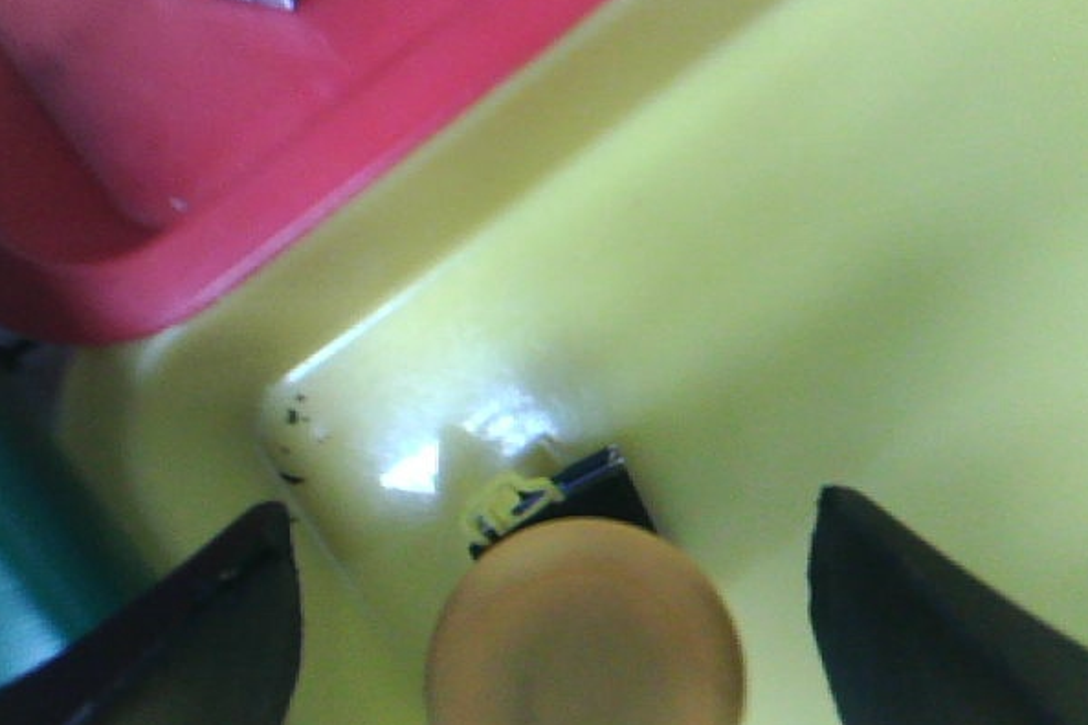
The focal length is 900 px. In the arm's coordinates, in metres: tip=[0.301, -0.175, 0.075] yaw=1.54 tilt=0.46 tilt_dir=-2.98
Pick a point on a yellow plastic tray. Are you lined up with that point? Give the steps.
Yellow plastic tray: at (797, 230)
Spot straight below the gripper: (570, 566)
Offset right in the image ≈ 0.041 m
Offset up in the image ≈ 0.053 m
Image right, in the arm's axes = (cos(yaw), sin(yaw)) = (cos(1.54), sin(1.54)) = (0.031, 1.000)
Image up, in the arm's axes = (-sin(yaw), cos(yaw)) = (-1.000, 0.031)
Move = offset right * image right + offset up * image up = 0.041 * (0.031, 1.000) + 0.053 * (-1.000, 0.031) = (-0.052, 0.043) m
Target = tip + move = (0.301, -0.175) + (-0.052, 0.043) = (0.249, -0.132) m
Length of the move = sqrt((-0.052)^2 + 0.043^2) = 0.067 m
Lined up (within 0.02 m)? 0.067 >= 0.02, so no
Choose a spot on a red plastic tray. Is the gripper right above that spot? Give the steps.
Red plastic tray: at (160, 133)
Spot straight below the gripper: (570, 566)
Offset right in the image ≈ -0.088 m
Offset up in the image ≈ 0.078 m
Image right, in the arm's axes = (cos(yaw), sin(yaw)) = (cos(1.54), sin(1.54)) = (0.031, 1.000)
Image up, in the arm's axes = (-sin(yaw), cos(yaw)) = (-1.000, 0.031)
Move = offset right * image right + offset up * image up = -0.088 * (0.031, 1.000) + 0.078 * (-1.000, 0.031) = (-0.081, -0.086) m
Target = tip + move = (0.301, -0.175) + (-0.081, -0.086) = (0.220, -0.261) m
Length of the move = sqrt((-0.081)^2 + (-0.086)^2) = 0.118 m
Lined up (within 0.02 m)? 0.118 >= 0.02, so no
